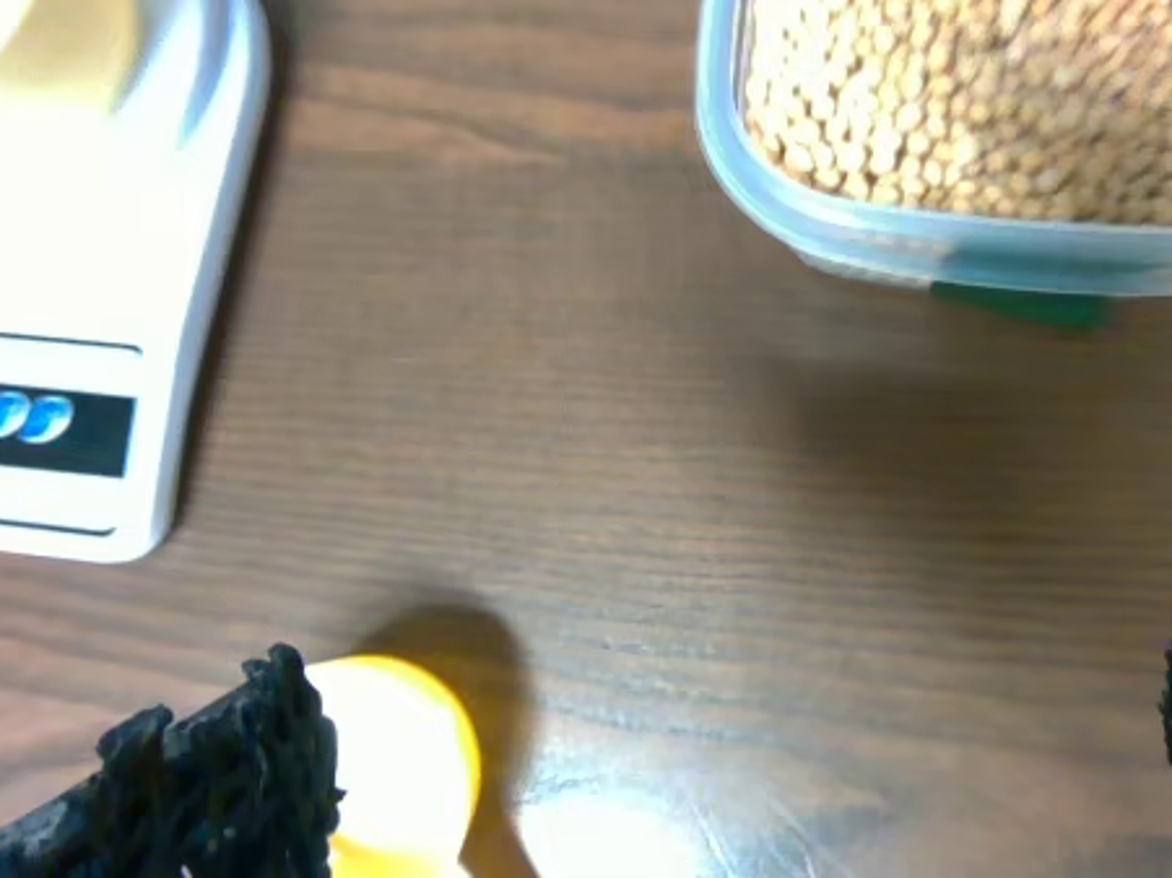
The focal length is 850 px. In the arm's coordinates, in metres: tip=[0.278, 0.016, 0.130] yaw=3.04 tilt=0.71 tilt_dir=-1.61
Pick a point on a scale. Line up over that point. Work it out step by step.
Scale: pixel (63, 206)
Where the gripper would land: (747, 679)
Gap right in the image ≈ -0.197 m
Gap up in the image ≈ 0.129 m
Image right, in the arm's axes = (cos(yaw), sin(yaw)) = (cos(3.04), sin(3.04)) = (-0.995, 0.101)
Image up, in the arm's axes = (-sin(yaw), cos(yaw)) = (-0.101, -0.995)
Move = gap right * image right + gap up * image up = -0.197 * (-0.995, 0.101) + 0.129 * (-0.101, -0.995) = (0.183, -0.148) m
New position = tip + move = (0.278, 0.016) + (0.183, -0.148) = (0.461, -0.132) m
Distance to move = sqrt(0.183^2 + (-0.148)^2) = 0.235 m
Already lined up (within 0.02 m)? 0.235 >= 0.02, so no
